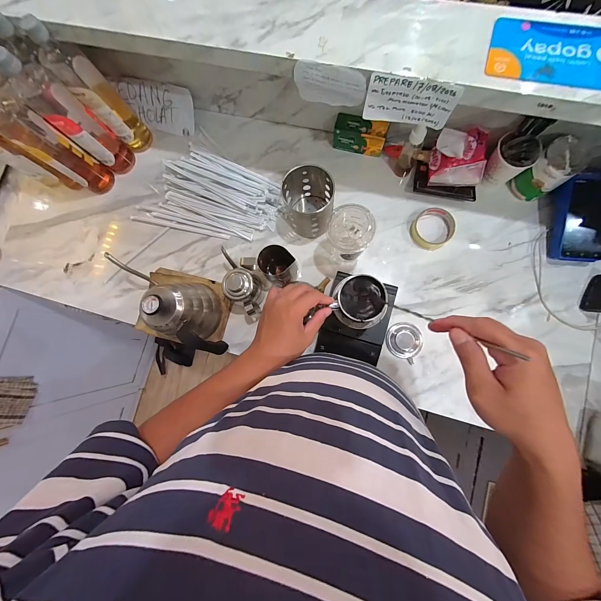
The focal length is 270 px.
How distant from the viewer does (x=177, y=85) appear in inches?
24.74

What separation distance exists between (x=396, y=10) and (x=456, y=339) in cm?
47.2

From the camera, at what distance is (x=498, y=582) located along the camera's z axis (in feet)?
0.548

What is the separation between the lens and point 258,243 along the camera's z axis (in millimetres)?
630

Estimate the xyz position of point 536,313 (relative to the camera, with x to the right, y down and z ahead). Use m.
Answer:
(0.476, 0.026, 0.542)

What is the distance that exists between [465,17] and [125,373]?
5.113ft

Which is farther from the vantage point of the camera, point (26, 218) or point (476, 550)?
point (26, 218)

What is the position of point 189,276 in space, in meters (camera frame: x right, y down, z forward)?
(-0.261, -0.056, 0.632)

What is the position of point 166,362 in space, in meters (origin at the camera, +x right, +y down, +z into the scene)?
(-0.738, 0.340, 1.485)

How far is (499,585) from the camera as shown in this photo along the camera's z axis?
165 millimetres

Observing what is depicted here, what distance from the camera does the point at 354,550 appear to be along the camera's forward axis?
0.522ft

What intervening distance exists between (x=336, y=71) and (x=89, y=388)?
1320mm

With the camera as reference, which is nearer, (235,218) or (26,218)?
(235,218)

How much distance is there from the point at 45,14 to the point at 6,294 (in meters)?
0.643

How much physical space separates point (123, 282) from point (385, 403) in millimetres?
648

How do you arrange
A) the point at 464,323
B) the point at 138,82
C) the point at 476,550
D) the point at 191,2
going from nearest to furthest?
the point at 476,550 → the point at 464,323 → the point at 191,2 → the point at 138,82

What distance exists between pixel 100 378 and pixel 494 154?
1.486m

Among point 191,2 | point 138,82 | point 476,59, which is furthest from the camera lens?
point 138,82

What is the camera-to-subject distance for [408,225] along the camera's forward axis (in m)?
0.601

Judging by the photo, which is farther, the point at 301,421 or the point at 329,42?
the point at 329,42

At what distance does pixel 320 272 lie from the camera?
607 mm

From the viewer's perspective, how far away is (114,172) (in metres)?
0.673

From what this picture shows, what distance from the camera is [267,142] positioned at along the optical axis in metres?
0.660
